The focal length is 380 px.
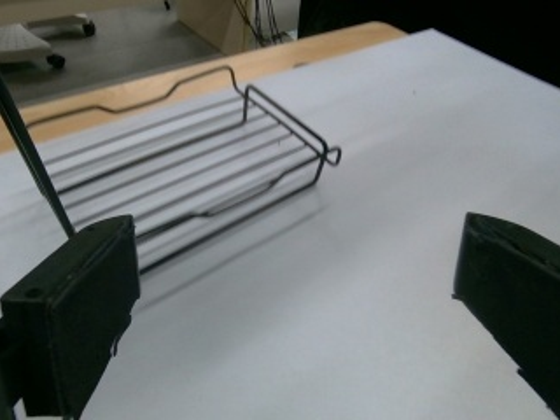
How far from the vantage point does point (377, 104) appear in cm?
45.0

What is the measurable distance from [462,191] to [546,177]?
102 mm

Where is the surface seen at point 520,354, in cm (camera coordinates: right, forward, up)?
(4.8, 7.8, -2.9)

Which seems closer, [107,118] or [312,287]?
[312,287]

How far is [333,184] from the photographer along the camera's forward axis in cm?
34.4

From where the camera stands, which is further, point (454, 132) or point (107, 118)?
point (454, 132)

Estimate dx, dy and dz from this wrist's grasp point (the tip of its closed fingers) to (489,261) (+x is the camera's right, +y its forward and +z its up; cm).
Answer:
(4.2, -3.1, -0.3)

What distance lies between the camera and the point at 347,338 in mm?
244

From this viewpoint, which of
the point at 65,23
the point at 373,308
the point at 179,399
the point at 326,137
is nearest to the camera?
the point at 179,399

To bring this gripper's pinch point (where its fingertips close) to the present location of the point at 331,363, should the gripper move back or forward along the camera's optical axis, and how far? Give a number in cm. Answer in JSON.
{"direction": "forward", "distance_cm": 11.8}

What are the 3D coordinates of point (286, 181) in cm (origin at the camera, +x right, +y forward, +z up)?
(0.5, 33.8, 2.6)

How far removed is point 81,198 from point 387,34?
568mm

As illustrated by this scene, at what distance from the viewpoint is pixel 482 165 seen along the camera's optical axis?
1.293 feet

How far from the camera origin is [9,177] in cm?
29.7

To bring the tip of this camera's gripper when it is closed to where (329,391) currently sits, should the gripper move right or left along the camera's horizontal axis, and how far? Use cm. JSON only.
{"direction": "right", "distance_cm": 2.6}

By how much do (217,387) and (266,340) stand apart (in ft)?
0.133

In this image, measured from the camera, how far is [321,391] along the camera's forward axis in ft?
0.721

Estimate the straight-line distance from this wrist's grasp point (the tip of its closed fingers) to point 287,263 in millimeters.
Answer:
168

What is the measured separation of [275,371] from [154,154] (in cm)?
21.7

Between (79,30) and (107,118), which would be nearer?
(107,118)

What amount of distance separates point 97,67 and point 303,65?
4.659 feet

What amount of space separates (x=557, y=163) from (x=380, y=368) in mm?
323

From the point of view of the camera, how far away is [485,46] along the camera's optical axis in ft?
3.945

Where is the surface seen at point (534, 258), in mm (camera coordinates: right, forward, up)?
(48, 74, -9)

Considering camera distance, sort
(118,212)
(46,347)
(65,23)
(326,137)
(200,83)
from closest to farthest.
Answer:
(46,347) → (118,212) → (326,137) → (200,83) → (65,23)

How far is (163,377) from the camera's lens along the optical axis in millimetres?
212

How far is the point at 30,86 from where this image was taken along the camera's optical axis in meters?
1.426
